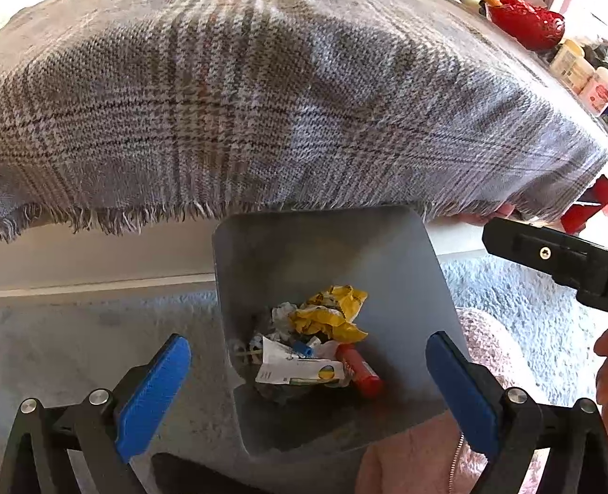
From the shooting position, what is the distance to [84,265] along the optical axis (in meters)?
0.32

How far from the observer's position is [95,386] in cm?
31.8

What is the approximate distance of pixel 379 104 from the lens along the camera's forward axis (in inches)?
6.09

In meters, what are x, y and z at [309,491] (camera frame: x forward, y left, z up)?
(0.303, -0.006, -0.345)

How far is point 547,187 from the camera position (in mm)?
288

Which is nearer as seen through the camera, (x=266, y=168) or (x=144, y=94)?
(x=144, y=94)

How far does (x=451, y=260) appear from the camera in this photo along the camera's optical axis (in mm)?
534

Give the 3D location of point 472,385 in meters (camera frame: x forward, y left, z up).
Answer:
(0.070, -0.050, -0.041)

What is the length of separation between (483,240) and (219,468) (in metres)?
0.41

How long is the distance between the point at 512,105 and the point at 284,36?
0.570 feet

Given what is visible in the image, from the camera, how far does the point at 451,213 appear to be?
0.982ft

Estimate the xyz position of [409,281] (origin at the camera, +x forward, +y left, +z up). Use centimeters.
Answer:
(23.5, -8.9, -2.9)

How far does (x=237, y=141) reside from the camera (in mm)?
165

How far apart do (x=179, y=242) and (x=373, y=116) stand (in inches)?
9.95

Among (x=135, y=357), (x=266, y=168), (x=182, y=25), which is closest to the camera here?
(x=182, y=25)

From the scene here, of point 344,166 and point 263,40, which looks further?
point 344,166

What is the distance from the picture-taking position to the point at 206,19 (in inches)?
3.87

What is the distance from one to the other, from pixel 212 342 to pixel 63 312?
0.873 ft

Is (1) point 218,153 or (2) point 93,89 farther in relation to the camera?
(1) point 218,153

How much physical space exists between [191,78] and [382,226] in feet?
0.64

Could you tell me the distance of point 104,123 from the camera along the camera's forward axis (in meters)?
0.12

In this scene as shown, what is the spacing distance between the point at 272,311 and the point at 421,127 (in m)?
0.30

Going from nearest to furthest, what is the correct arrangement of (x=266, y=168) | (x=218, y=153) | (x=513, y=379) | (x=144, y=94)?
(x=144, y=94) → (x=218, y=153) → (x=266, y=168) → (x=513, y=379)
